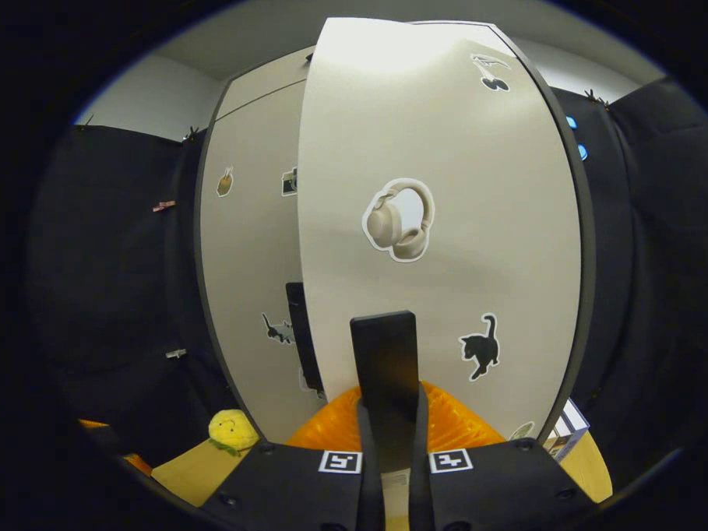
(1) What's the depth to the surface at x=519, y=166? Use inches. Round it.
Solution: I'd estimate 5 inches.
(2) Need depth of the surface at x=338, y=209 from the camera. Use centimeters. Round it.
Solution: Maybe 13 centimeters.
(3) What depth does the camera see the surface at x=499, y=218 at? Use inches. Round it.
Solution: The surface at x=499, y=218 sits about 5 inches away.
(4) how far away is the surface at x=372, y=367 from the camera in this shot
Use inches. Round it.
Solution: Close to 4 inches.
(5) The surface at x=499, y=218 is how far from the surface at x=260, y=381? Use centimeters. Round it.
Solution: About 37 centimeters.
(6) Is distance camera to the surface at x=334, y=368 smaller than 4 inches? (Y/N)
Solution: N.
